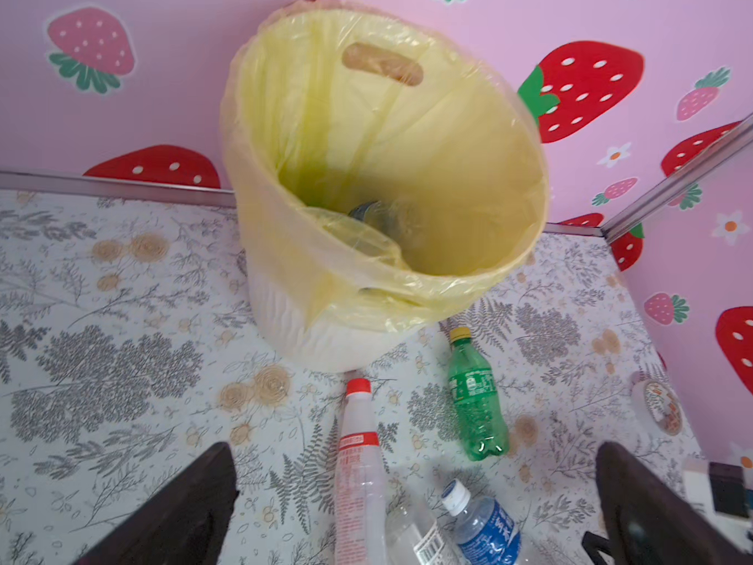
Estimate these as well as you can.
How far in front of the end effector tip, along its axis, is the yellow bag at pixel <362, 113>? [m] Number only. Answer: 0.386
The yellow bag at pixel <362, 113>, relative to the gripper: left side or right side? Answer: left
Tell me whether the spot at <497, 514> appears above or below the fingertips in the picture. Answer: below
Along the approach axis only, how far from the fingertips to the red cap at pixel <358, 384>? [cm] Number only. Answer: 27.9
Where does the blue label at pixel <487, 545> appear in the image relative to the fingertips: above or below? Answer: below
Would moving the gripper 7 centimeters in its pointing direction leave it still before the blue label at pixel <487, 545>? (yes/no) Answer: yes
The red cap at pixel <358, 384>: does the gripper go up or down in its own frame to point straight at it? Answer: down
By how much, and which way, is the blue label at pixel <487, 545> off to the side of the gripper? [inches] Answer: 3.0 to the right
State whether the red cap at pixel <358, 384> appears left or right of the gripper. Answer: left
